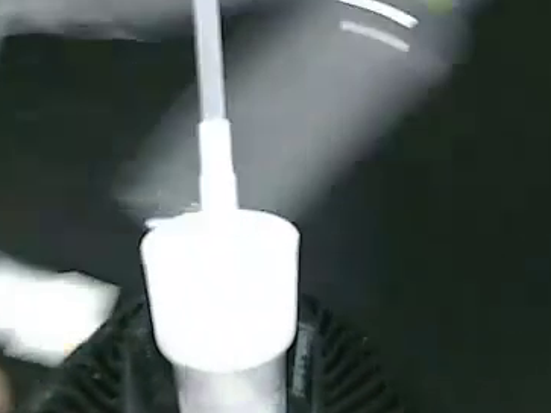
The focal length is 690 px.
does the camera sit more than 10 centimetres from the point at (15, 132)
Write 1 for yes and 0 for no. -> 1
I need the actual distance from the point at (195, 163) to the point at (188, 32), not the on-screen one. -> ~4.0 centimetres
Please determine how far apart the point at (15, 132) and the point at (201, 298) are. -> Around 12.2 centimetres.
Which one's nearer, the point at (201, 298) or the point at (195, 163)? -> I'd say the point at (201, 298).
Let me know whether the point at (91, 25) is farther from the camera than 10 centimetres. Write 1 for yes and 0 for no. -> 1
